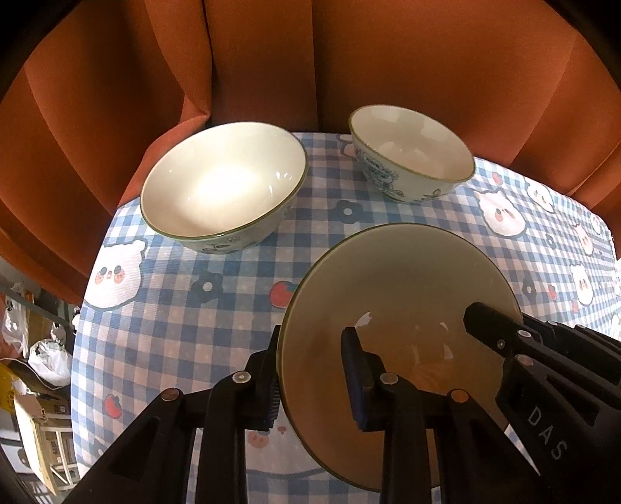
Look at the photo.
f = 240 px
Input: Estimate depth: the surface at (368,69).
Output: 184 millimetres
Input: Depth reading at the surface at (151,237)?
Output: 200 millimetres
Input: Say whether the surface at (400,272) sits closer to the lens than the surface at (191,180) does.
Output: Yes
